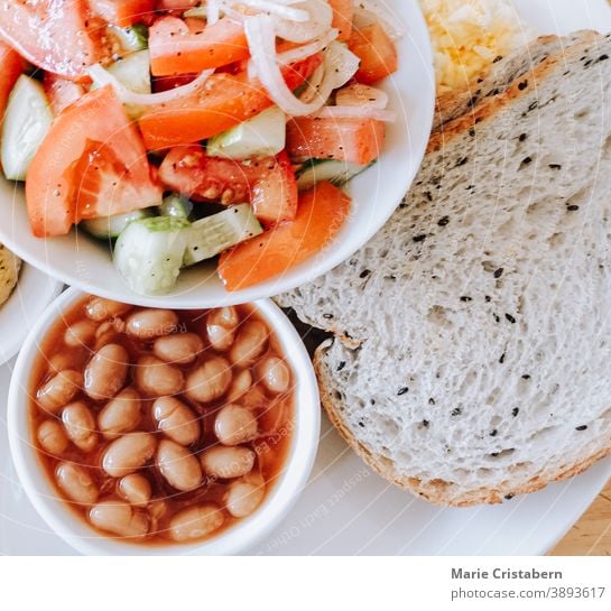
- Let's figure out how wide the white bowl near [207, 546] is.
- Maybe 0.086 m.
- Would the bowl of baked beans near [163, 425] make it through a 0.07 m-wide passage?
- no
- Can you tell how far the white bowl near [207, 546] is from the camera?
- Approximately 0.349 m.
